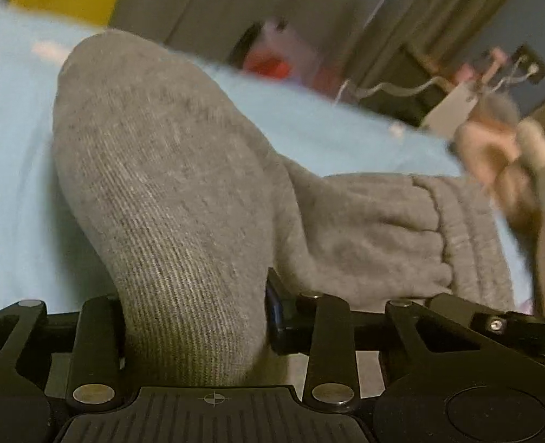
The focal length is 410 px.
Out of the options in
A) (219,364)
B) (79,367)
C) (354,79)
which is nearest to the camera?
(79,367)

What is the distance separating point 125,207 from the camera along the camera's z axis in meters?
0.10

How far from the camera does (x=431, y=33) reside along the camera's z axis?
4.283 feet

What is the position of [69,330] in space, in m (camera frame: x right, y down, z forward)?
(-0.049, 0.028, 0.088)

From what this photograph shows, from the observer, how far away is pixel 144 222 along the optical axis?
3.99 inches

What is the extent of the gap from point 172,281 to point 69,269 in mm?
135

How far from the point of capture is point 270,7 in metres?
1.10

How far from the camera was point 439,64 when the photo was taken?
135.5cm

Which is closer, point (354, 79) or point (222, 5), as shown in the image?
point (222, 5)

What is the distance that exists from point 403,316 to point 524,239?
2.308ft

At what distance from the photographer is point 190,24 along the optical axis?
3.343 feet

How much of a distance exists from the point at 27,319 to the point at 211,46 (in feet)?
3.87

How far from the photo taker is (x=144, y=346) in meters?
0.10

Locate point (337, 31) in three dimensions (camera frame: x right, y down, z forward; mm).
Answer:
(235, -624, 1230)

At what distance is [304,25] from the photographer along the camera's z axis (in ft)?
3.91

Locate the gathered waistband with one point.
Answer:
(445, 231)

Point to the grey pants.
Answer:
[156,172]

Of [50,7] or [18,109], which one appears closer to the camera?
[18,109]

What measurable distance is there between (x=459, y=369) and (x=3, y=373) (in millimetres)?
85
